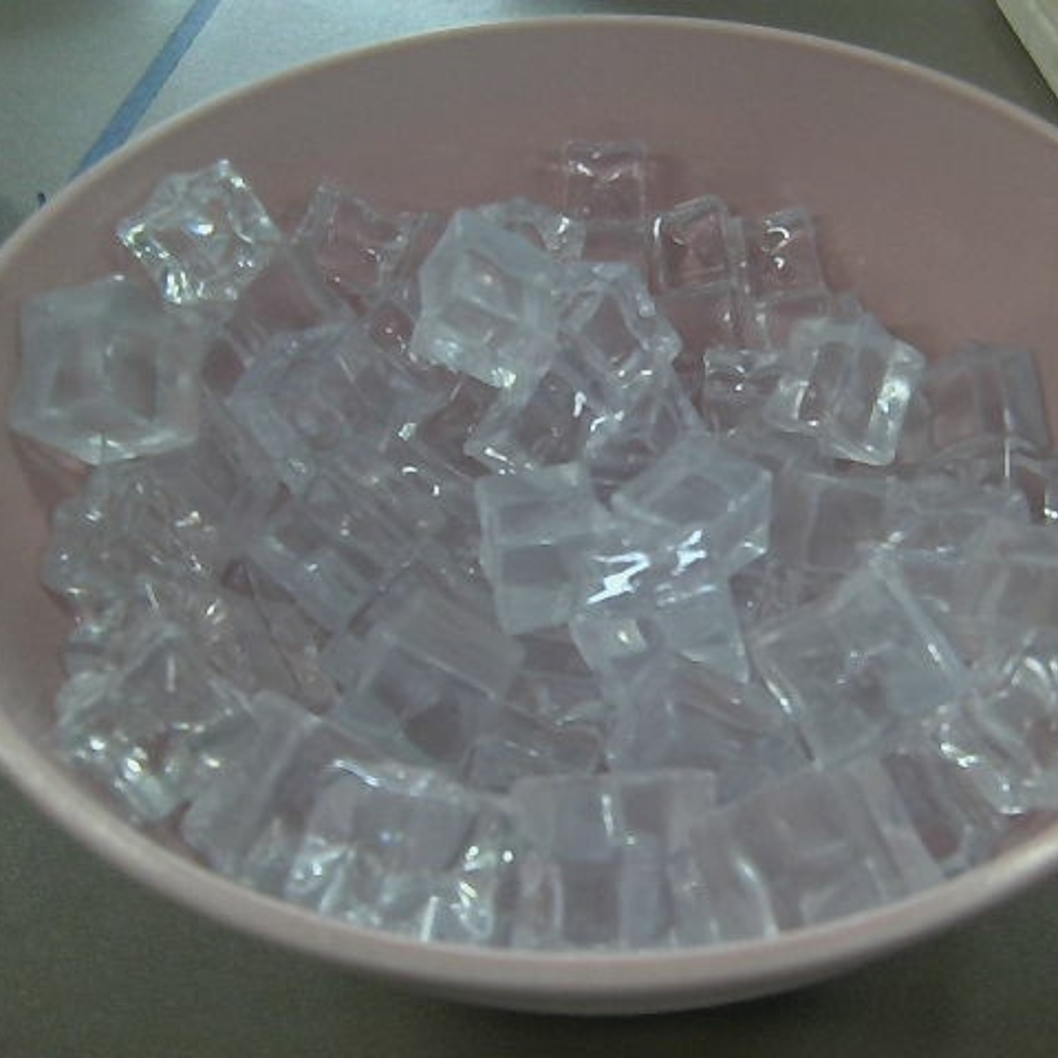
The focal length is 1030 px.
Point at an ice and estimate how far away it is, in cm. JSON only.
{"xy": [106, 391], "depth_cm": 16.3}
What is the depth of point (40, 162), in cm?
36.3
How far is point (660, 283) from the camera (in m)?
0.231
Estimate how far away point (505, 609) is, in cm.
17.9
